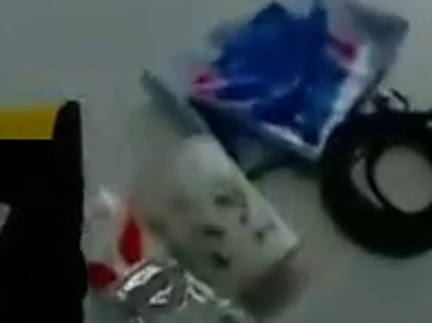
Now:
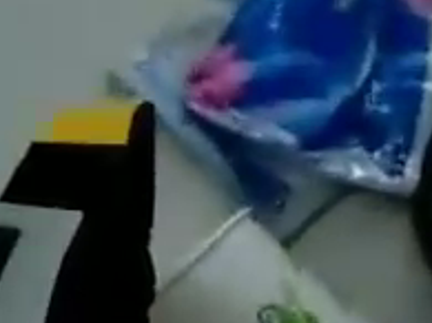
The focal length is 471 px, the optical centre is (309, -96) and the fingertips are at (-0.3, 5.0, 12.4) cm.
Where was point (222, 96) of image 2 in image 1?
[210, 92]
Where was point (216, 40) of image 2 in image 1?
[209, 63]
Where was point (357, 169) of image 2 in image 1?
[286, 136]
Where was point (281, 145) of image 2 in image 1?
[242, 114]
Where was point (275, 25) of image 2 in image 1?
[247, 60]
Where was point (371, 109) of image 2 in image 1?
[299, 111]
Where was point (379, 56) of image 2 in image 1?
[307, 81]
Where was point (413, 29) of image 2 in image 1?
[333, 73]
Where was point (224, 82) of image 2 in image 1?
[212, 86]
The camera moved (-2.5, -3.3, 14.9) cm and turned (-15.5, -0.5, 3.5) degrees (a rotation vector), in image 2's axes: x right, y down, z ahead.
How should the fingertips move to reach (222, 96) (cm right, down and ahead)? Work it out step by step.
In image 1: (210, 92)
Lens distortion: large, but it has little effect on this depth
With the camera's turn undone = (210, 92) rotated by (15.5, 0.5, -3.5) degrees = (228, -39)
Shift in y = -39 − 96 = -135 px
Pixels from centre = -39 − (-96) = 57 px
Depth = (focal length × move down − pixels from centre × move ahead) ÷ shift = (471 × (-3.3) − 57 × 14.9) ÷ (-135) = (-1554.3 − 849.3) ÷ (-135) = -2403.6 ÷ (-135) = 17.8 cm
Right of the camera ≈ -3.5 cm
Down from the camera ≈ 7.8 cm
Offset = (right, down, depth) − fingertips = (-3.5, 7.8, 17.8) − (-0.3, 5.0, 12.4) = (-3.2, 2.8, 5.4) cm
Is that point where the fingertips would close? no
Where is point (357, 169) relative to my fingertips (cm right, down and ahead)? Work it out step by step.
In image 1: (286, 136)
Lens distortion: large, but it has little effect on this depth
With the camera's turn undone = (286, 136) rotated by (15.5, 0.5, -3.5) degrees = (301, -6)
Shift in y = -6 − 169 = -175 px
Pixels from centre = -6 − (-96) = 90 px
Depth = (focal length × move down − pixels from centre × move ahead) ÷ shift = (471 × (-3.3) − 90 × 14.9) ÷ (-175) = (-1554.3 − 1341) ÷ (-175) = -2895.3 ÷ (-175) = 16.5 cm
Right of the camera ≈ 1.9 cm
Down from the camera ≈ 10.5 cm
Offset = (right, down, depth) − fingertips = (1.9, 10.5, 16.5) − (-0.3, 5.0, 12.4) = (2.2, 5.5, 4.1) cm
Is that point where the fingertips would close? no
